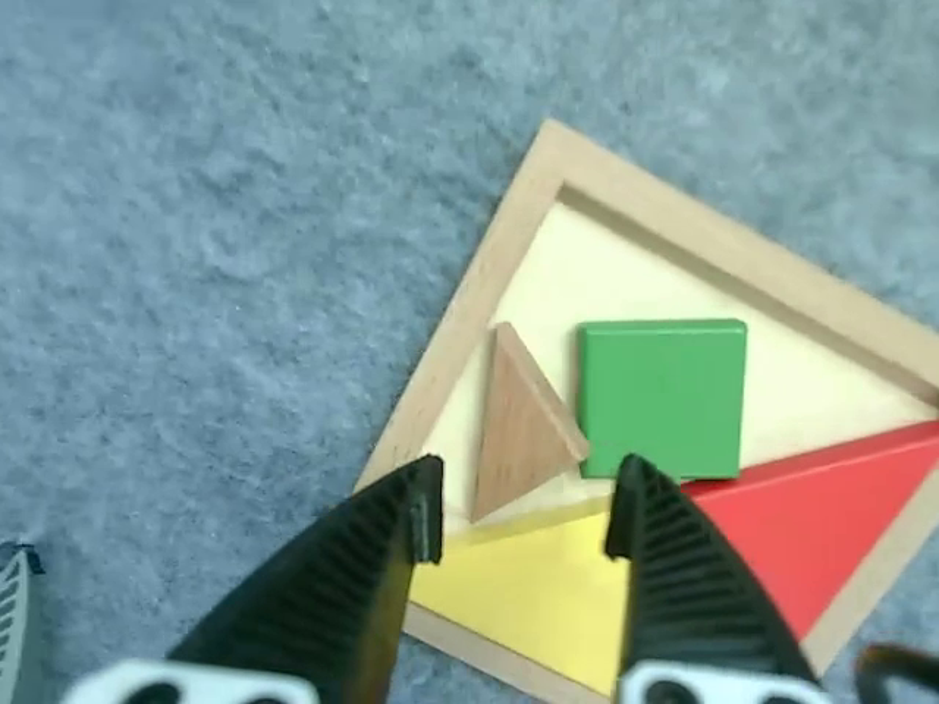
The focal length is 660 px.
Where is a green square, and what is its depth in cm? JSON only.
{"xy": [660, 396], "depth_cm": 14.3}
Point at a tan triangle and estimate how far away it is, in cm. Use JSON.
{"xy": [533, 439], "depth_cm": 14.4}
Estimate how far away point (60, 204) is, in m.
0.151
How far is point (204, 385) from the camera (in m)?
0.159
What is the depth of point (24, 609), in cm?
16.0
